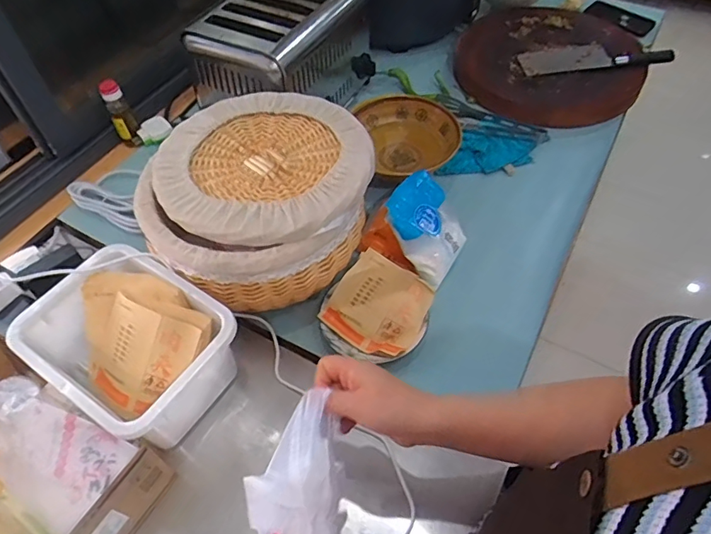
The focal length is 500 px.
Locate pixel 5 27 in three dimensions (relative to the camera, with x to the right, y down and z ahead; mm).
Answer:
(-528, -362, 758)

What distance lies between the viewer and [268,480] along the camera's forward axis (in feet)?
1.400

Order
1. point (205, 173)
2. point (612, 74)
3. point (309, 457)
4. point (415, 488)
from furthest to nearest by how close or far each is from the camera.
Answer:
point (612, 74) → point (205, 173) → point (415, 488) → point (309, 457)

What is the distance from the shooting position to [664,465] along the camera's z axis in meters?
0.249

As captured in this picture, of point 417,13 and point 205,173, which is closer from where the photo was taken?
point 205,173

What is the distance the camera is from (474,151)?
93.2 cm

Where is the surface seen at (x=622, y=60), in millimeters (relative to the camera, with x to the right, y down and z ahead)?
(552, -426, 1038)

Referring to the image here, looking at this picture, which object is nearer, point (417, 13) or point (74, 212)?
point (74, 212)

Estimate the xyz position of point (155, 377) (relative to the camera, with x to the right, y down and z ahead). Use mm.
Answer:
(-255, 141, 638)

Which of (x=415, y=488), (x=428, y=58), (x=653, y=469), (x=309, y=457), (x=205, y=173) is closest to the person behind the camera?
(x=653, y=469)

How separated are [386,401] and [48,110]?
0.789 meters

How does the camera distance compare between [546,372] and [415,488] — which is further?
[546,372]

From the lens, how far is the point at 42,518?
0.551m

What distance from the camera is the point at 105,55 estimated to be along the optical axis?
107.8 cm

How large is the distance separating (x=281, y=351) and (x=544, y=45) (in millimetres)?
884

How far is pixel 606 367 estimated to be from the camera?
165.3cm

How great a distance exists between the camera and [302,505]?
429 mm

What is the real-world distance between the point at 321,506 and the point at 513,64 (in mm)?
963

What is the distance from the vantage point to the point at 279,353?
0.705m

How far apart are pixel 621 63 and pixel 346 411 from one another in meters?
0.975

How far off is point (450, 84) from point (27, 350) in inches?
35.64

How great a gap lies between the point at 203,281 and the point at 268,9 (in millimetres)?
514

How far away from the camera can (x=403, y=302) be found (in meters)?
0.699
